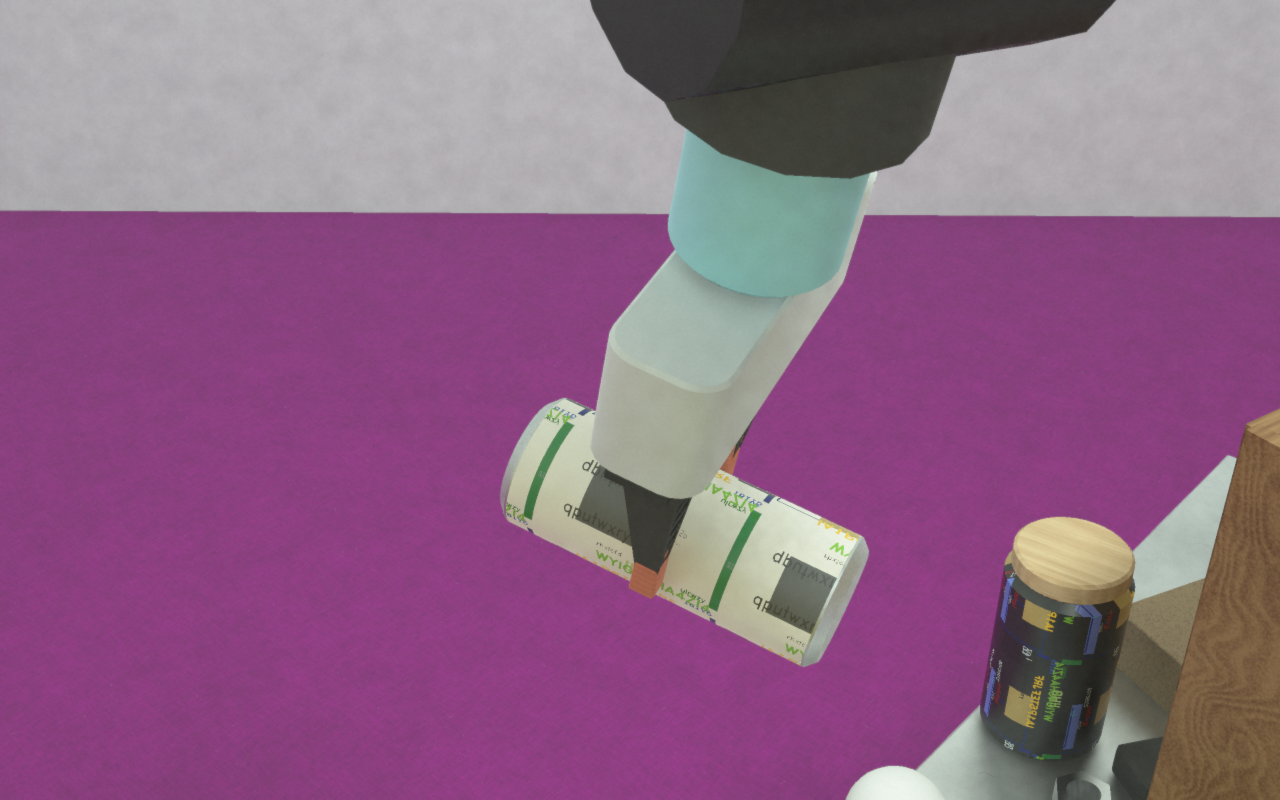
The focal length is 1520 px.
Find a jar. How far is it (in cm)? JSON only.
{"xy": [1057, 638], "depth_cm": 91.8}
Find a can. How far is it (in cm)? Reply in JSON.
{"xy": [717, 547], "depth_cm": 54.8}
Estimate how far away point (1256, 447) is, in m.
0.683
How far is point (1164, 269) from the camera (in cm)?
318.2
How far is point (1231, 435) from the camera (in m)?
2.636
